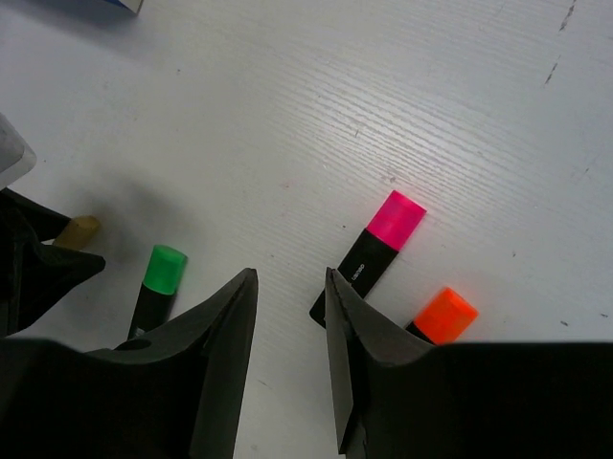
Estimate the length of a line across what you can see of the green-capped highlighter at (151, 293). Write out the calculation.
Real size ≈ 2.7 cm
Edges: (140, 290), (172, 300)
Size in pixels = √((172 - 140)² + (300 - 290)²) = 34 px
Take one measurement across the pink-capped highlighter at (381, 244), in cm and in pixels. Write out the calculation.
Real size ≈ 2.7 cm
Edges: (363, 231), (396, 255)
Size in pixels = √((396 - 363)² + (255 - 231)²) = 41 px
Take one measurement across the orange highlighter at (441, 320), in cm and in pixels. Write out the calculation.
Real size ≈ 2.5 cm
Edges: (427, 306), (457, 335)
Size in pixels = √((457 - 427)² + (335 - 306)²) = 42 px
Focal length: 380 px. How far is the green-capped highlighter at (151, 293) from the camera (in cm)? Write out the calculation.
Depth = focal length · real size / size in pixels = 380 · 2.7 / 34 = 30.2 cm
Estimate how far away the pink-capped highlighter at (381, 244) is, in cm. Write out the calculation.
Depth = focal length · real size / size in pixels = 380 · 2.7 / 41 = 25.0 cm
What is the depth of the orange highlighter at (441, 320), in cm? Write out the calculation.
Depth = focal length · real size / size in pixels = 380 · 2.5 / 42 = 22.6 cm
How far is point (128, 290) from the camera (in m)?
0.313
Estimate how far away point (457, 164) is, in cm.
24.4
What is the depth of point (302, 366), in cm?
27.6
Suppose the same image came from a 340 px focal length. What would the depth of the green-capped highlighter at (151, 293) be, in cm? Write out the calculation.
Depth = focal length · real size / size in pixels = 340 · 2.7 / 34 = 27.0 cm
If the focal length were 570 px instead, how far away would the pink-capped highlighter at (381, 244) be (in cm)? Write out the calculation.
Depth = focal length · real size / size in pixels = 570 · 2.7 / 41 = 37.5 cm
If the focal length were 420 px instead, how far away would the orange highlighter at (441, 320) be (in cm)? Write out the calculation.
Depth = focal length · real size / size in pixels = 420 · 2.5 / 42 = 25.0 cm
